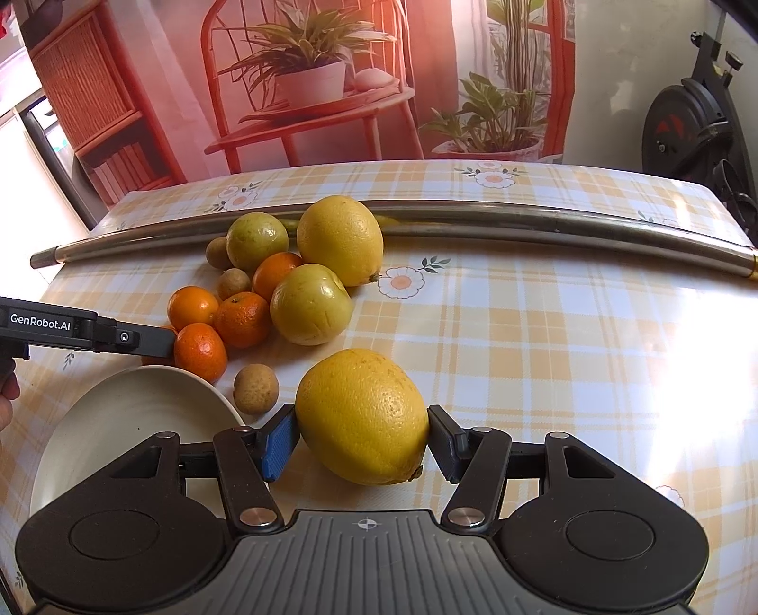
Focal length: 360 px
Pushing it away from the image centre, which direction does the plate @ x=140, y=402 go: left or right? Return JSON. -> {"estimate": "left"}
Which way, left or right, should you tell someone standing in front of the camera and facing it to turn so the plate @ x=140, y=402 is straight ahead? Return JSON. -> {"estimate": "right"}
